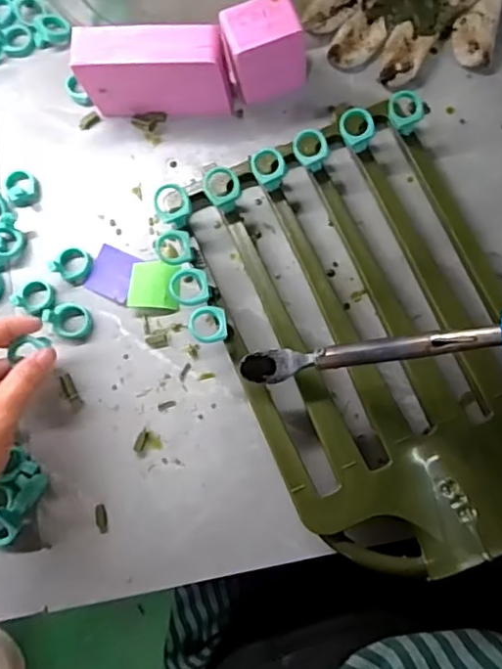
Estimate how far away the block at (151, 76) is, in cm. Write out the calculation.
Edges: (71, 71), (225, 69)
Real size ≈ 11.7 cm
Size in pixels = √((225 − 71)² + (71 − 69)²) = 154 px
Focal length ≈ 580 px
Depth = focal length × real size ÷ size in pixels = 580 × 11.7 ÷ 154 = 44.1 cm
